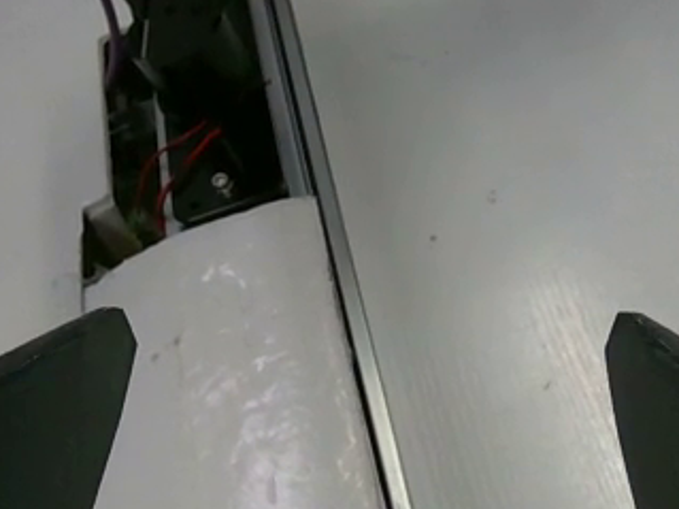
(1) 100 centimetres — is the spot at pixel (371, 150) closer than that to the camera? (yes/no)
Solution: yes
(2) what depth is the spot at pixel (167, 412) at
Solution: 44.0 centimetres
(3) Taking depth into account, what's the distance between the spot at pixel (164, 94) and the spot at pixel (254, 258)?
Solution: 12.3 centimetres
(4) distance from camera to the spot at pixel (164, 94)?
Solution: 51.2 centimetres
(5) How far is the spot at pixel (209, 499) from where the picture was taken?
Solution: 40.6 centimetres
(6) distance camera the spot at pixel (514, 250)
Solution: 43.4 centimetres
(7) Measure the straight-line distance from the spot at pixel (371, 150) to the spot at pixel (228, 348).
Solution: 14.5 centimetres
